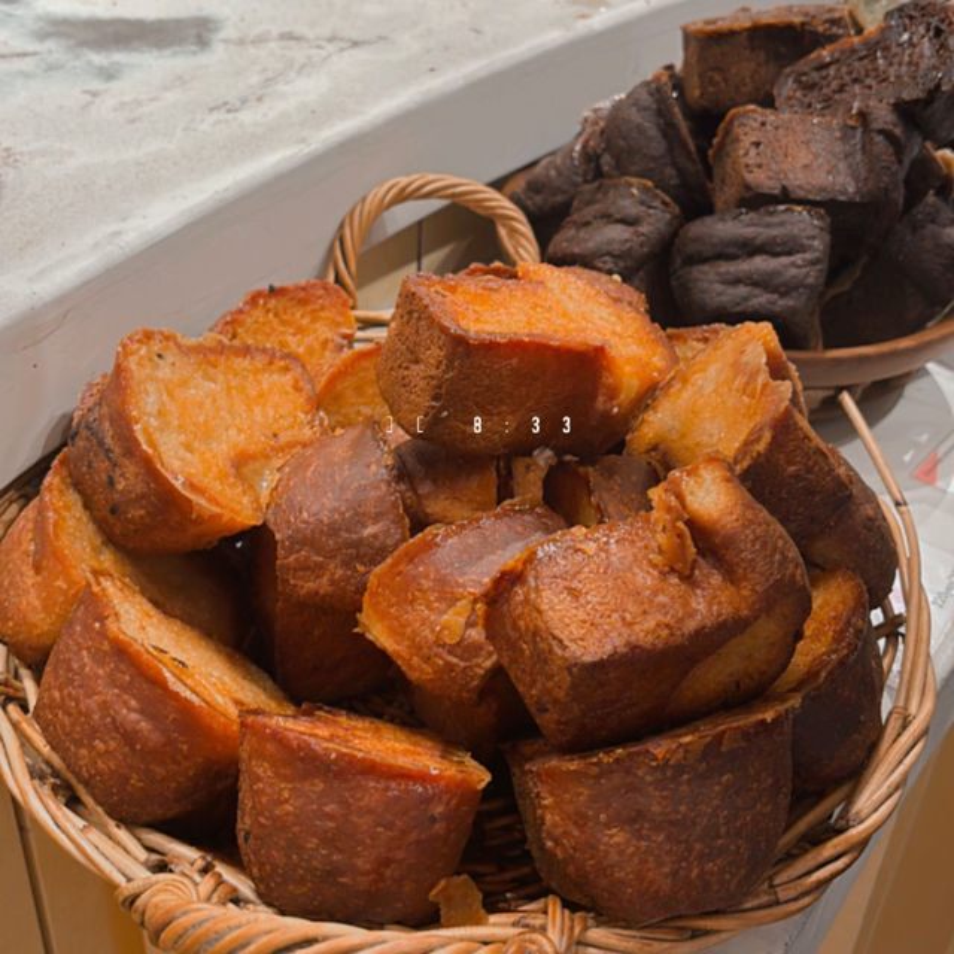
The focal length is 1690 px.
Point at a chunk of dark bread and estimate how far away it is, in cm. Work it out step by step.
Position in the image: (649, 611)
Edge pixels: (512, 677), (795, 549)
Apparent span = sqrt((795 - 512)^2 + (677 - 549)^2) = 311 px
Real span ≈ 10.2 cm
Depth = focal length * real span / apparent span = 1690 * 10.2 / 311 = 55.4 cm
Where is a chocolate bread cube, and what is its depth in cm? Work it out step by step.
Position in the image: (811, 172)
Edge pixels: (716, 142), (902, 198)
Apparent span = sqrt((902 - 716)^2 + (198 - 142)^2) = 194 px
Real span ≈ 9.1 cm
Depth = focal length * real span / apparent span = 1690 * 9.1 / 194 = 79.3 cm
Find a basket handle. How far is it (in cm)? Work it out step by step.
Position in the image: (427, 188)
Edge pixels: (336, 233), (519, 209)
Apparent span = sqrt((519 - 336)^2 + (233 - 209)^2) = 185 px
Real span ≈ 8.7 cm
Depth = focal length * real span / apparent span = 1690 * 8.7 / 185 = 79.5 cm
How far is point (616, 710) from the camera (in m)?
0.556
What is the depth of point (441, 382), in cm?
59.7
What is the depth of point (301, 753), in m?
0.555
